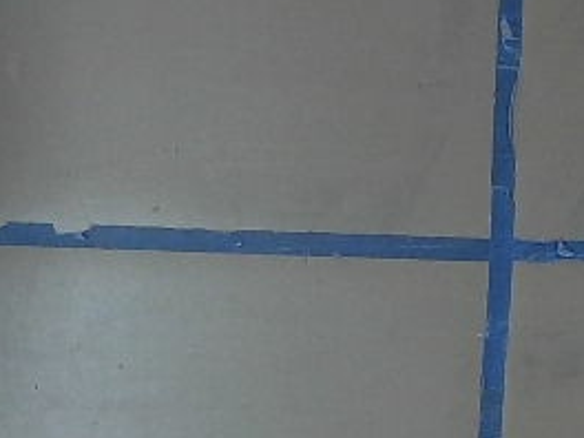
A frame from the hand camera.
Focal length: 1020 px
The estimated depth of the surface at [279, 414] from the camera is 0.444 m.
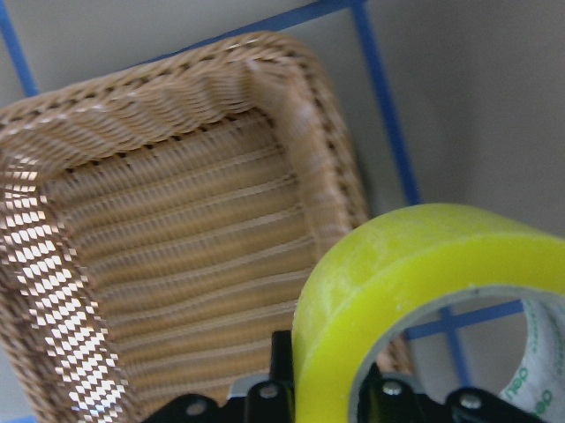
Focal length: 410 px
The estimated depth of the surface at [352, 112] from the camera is 0.281 m.
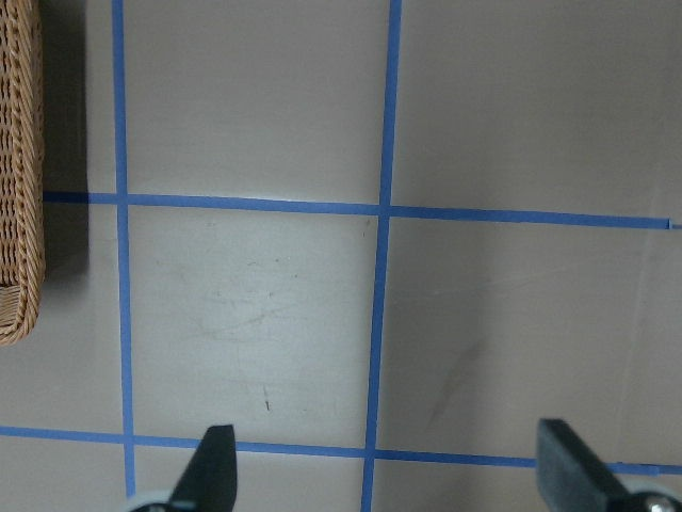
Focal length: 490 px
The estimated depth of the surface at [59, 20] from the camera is 0.427 m.
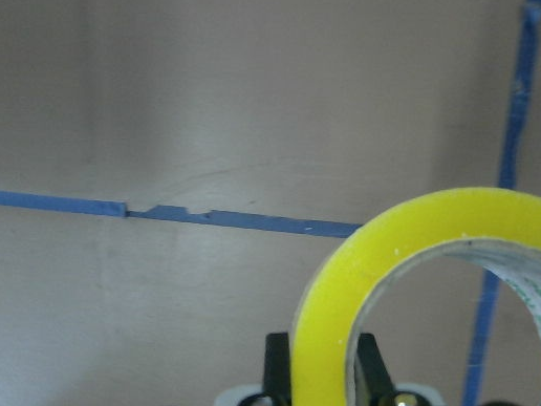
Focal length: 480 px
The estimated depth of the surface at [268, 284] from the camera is 0.318 m.
